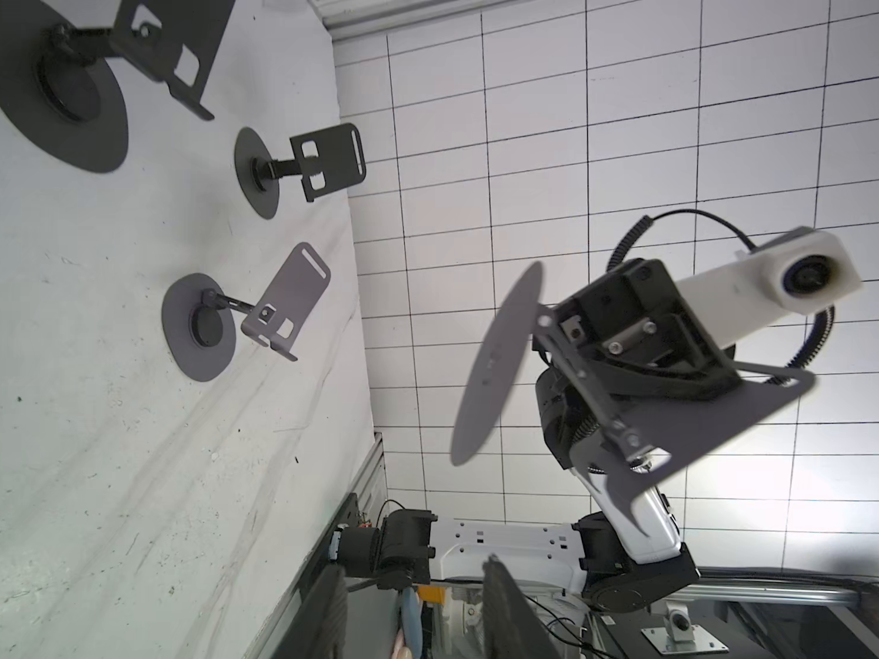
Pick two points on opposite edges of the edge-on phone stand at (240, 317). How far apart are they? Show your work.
Actual size ~ 12.6 cm
Edges: (166, 339), (321, 295)
Size in the image = sqrt((321 - 166)**2 + (339 - 295)**2) = 161 px
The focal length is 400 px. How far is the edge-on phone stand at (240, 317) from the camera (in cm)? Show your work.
Depth = focal length * actual size / size in the image = 400 * 12.6 / 161 = 31.3 cm
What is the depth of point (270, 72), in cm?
47.7
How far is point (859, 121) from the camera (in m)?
0.600
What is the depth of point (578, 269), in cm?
71.3
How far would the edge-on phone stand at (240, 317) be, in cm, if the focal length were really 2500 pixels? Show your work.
Depth = focal length * actual size / size in the image = 2500 * 12.6 / 161 = 195.7 cm
